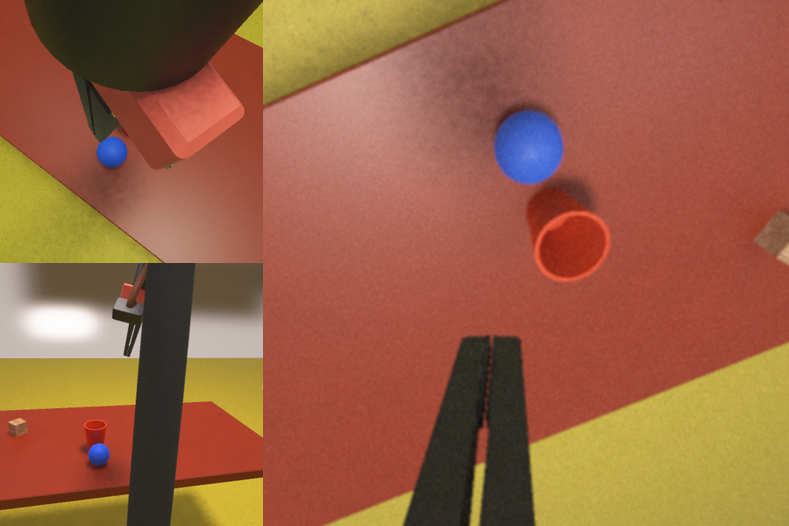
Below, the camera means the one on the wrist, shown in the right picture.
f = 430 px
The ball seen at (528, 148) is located 26.5 cm from the end effector's fingertips.
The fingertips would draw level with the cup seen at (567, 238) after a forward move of 28.9 cm.
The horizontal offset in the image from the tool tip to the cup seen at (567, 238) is 4.8 cm right.
